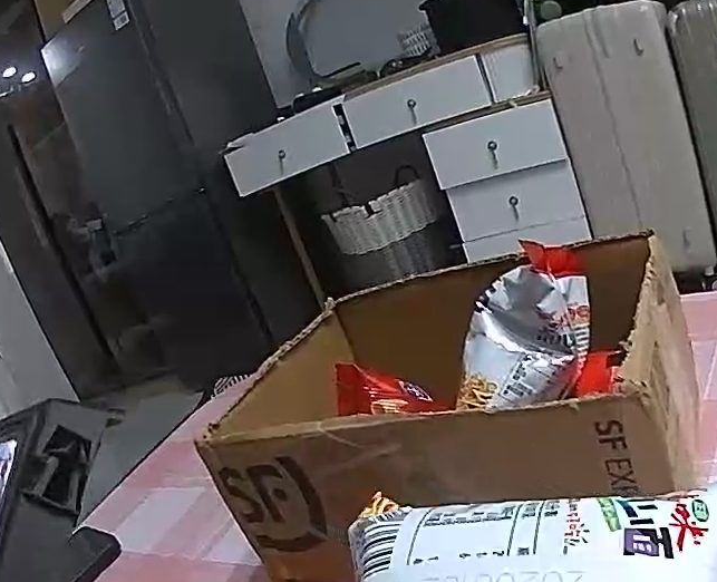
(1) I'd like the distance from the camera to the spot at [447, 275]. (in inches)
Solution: 14.8 in.
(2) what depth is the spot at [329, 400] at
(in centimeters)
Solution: Roughly 38.7 cm.
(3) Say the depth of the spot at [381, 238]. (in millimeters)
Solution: Close to 1928 mm.
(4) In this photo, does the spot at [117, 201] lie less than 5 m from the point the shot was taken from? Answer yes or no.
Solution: Yes.
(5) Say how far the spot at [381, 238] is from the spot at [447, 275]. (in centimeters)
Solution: That's roughly 155.7 cm.
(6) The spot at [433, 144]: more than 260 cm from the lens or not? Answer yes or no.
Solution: No.
